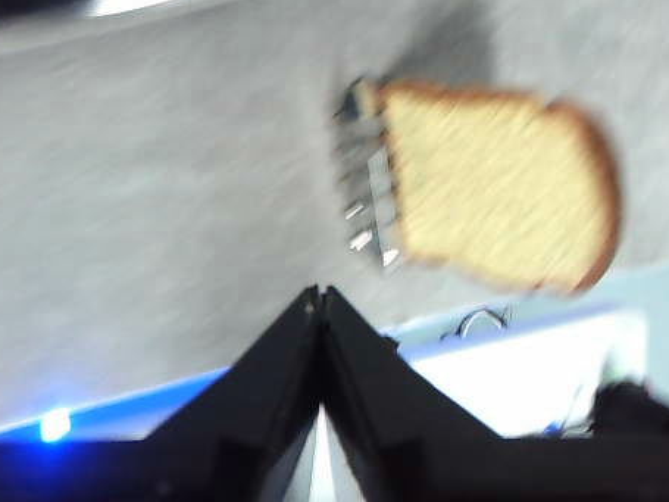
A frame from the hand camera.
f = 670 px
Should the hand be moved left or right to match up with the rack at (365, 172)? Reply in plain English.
With the gripper as reference, the rack sits to the right.
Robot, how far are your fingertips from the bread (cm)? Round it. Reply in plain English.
The Euclidean distance from the gripper fingertips to the bread is 25 cm.
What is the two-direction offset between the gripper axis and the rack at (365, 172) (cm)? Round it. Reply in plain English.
The alignment correction needed for the rack at (365, 172) in gripper coordinates is 3 cm to the right and 7 cm down.
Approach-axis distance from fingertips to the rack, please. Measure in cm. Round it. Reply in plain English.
Along where the gripper points, the separation between its tips and the rack is 28 cm.
